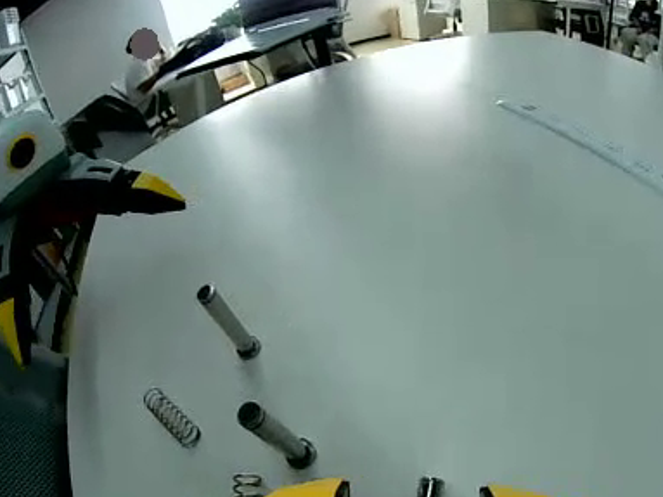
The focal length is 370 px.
Prompt: What's the distance from my viewpoint to the point at (x=613, y=373) (cm)? Tell me briefly.
Response: Maybe 14.8 cm.

Prompt: From where the camera sits, does the point at (x=141, y=129) lie nearer than the point at (x=355, y=271)?
Response: No

Prompt: the depth at the point at (x=461, y=309) (cm)? Answer in a sentence.
Response: It's 20.8 cm away.

Prompt: Along the viewing direction, how far away is the point at (x=433, y=250) (cm)? Tell me briefly.
Response: 25.0 cm.

Prompt: How distant is the point at (x=355, y=271) from the point at (x=433, y=250) (cm)? Tell me briefly.
Response: approx 5.6 cm

Prompt: Report the point-to-point distance between the point at (x=141, y=129) and the point at (x=338, y=459). Answer in cm. Tell me briefly.
Response: 141.9 cm or so.

Prompt: How much deeper does the point at (x=220, y=321) sit in the image than the point at (x=338, y=459) (cm)? Tell me briefly.
Response: Around 4.2 cm, I think.

